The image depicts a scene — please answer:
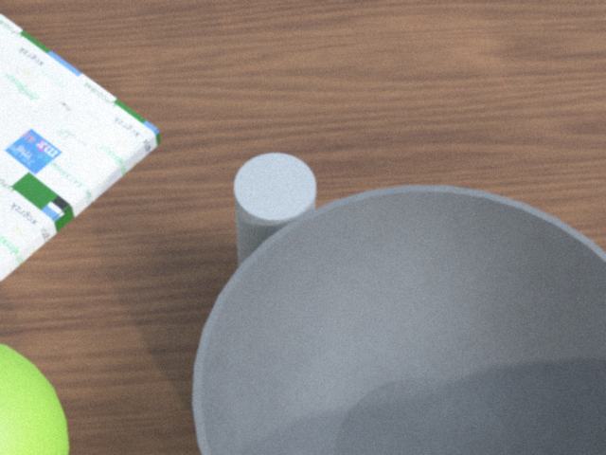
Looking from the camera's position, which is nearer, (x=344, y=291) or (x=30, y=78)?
(x=344, y=291)

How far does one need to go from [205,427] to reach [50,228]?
151 millimetres

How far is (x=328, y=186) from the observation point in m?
0.606

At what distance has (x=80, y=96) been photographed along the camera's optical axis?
0.620m

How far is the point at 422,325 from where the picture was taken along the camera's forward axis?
0.553 m

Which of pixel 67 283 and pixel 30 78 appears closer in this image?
pixel 67 283

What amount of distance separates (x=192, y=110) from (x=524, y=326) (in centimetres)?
18.7

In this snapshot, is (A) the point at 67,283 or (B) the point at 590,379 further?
(A) the point at 67,283

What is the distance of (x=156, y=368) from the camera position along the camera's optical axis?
0.555 meters

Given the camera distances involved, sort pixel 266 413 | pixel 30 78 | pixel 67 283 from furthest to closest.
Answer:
1. pixel 30 78
2. pixel 67 283
3. pixel 266 413

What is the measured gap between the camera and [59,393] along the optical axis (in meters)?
0.548

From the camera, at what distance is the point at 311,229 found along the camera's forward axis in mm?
522

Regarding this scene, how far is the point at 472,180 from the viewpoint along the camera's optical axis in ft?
1.995

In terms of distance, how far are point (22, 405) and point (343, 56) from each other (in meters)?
0.252

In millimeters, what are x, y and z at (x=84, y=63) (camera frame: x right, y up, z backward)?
(-102, 77, -643)

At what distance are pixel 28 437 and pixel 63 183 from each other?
0.153 meters

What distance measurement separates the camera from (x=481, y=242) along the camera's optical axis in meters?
0.538

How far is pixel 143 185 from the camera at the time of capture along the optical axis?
1.985 ft

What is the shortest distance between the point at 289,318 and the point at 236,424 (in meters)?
0.050

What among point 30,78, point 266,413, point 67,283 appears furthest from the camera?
point 30,78

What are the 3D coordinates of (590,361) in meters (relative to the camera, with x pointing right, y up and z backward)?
(0.110, -0.051, -0.526)

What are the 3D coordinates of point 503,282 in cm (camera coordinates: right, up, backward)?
(7.9, -2.2, -54.3)

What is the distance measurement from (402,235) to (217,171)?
0.108 metres
